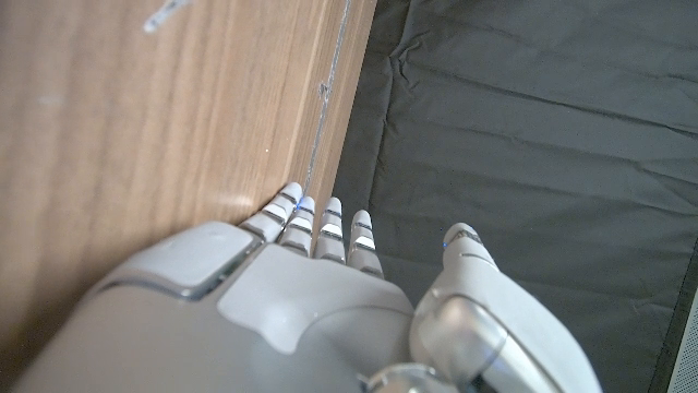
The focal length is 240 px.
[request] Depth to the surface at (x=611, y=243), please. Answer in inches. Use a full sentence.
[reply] From the viewpoint of this photo, the surface at (x=611, y=243) is 20.9 in away.
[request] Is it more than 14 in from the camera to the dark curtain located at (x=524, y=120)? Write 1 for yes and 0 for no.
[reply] 1
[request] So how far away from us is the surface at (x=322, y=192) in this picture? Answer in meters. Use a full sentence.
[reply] The surface at (x=322, y=192) sits 0.396 m from the camera.
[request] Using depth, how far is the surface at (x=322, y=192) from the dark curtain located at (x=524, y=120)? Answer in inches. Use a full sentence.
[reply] The 3D distance between the surface at (x=322, y=192) and the dark curtain located at (x=524, y=120) comes to 18.0 in.
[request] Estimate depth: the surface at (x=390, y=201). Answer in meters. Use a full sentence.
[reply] The estimated depth of the surface at (x=390, y=201) from the camera is 0.539 m.
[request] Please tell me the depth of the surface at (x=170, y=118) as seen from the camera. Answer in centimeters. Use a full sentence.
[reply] In camera coordinates, the surface at (x=170, y=118) has a depth of 7.4 cm.
